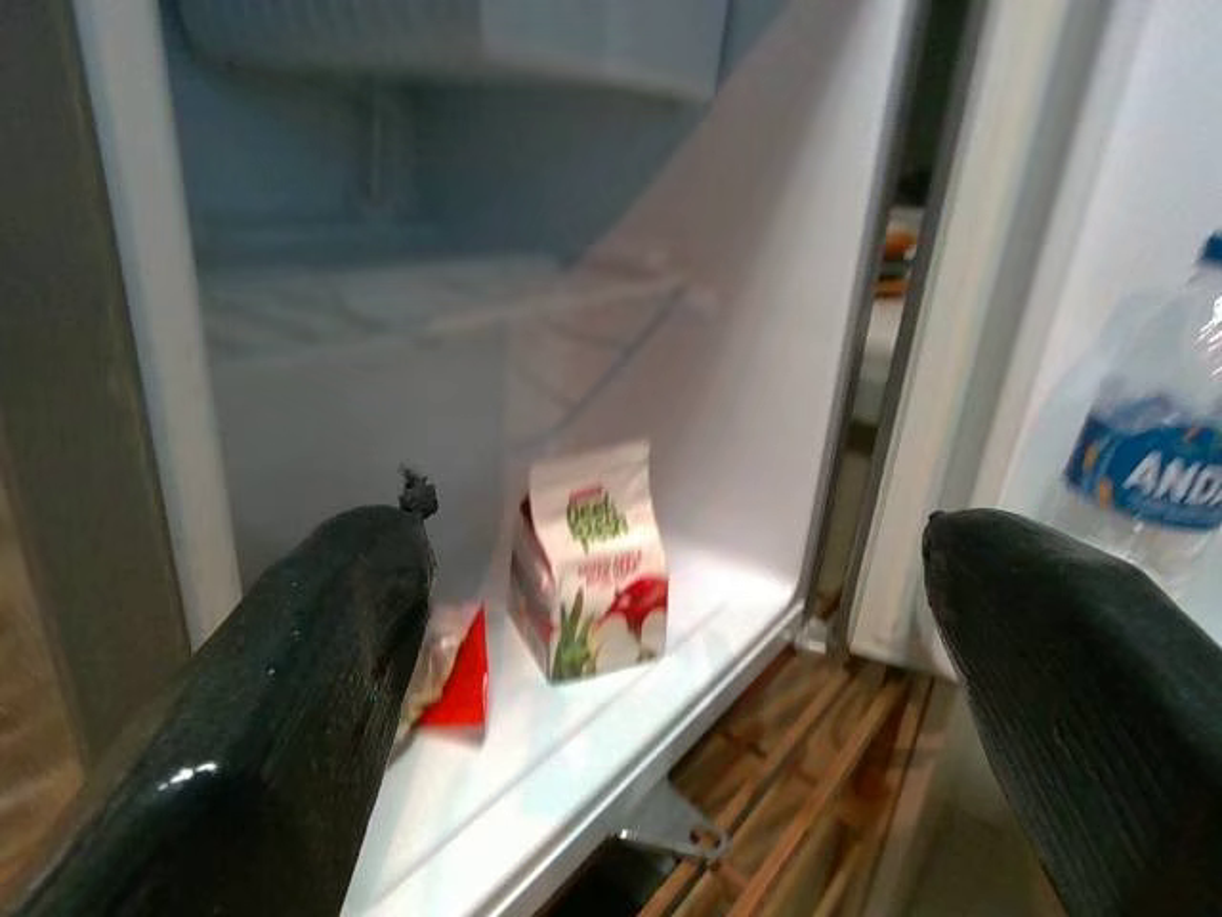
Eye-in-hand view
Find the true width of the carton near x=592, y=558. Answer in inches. 3.3 in
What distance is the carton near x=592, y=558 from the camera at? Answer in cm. 38.6 cm
